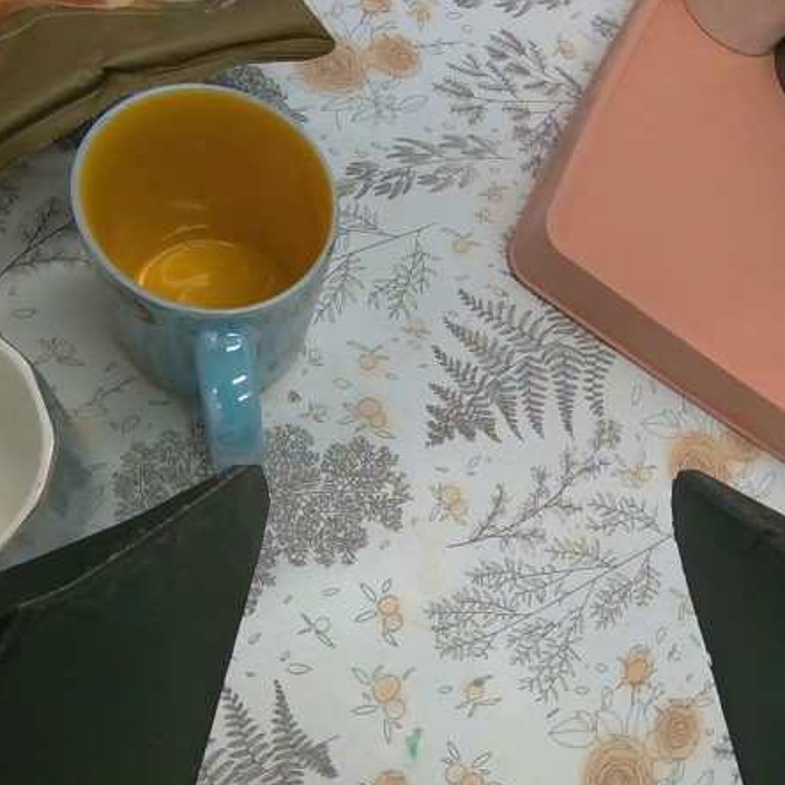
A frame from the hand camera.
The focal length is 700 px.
Q: lateral offset of the light blue mug seen at (202, 195) from the end effector's fingertips. In cm, please. Left 11.3 cm
Tell me the sideways offset of the brown pouch seen at (30, 50) relative to the end effector. In cm, please. Left 16.4 cm
Robot self-check: advance 30 cm in gripper direction; still short of the brown pouch seen at (30, 50)? Nope
